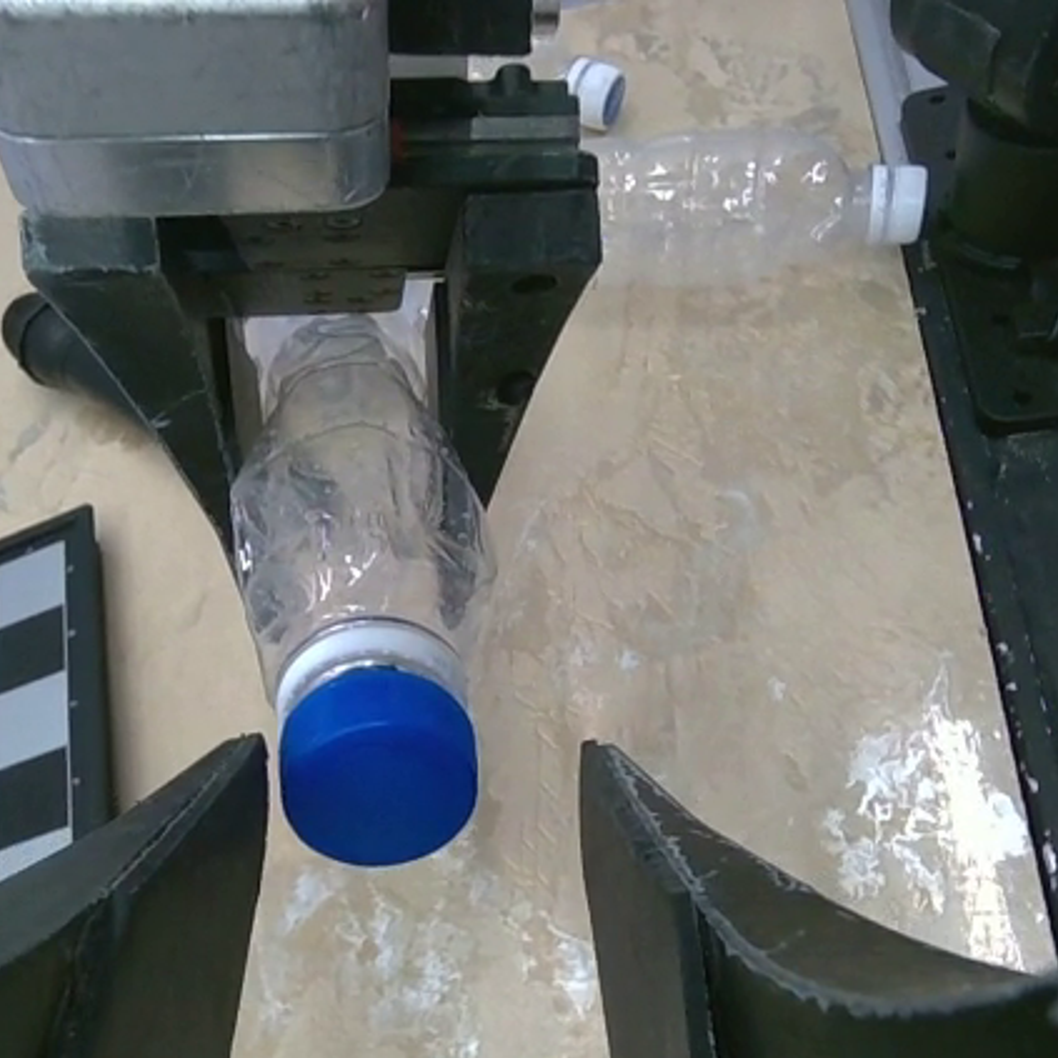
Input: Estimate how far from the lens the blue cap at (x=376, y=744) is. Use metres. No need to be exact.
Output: Its depth is about 0.14 m.
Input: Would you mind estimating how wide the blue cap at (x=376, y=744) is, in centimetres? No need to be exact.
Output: It's about 3 cm across.
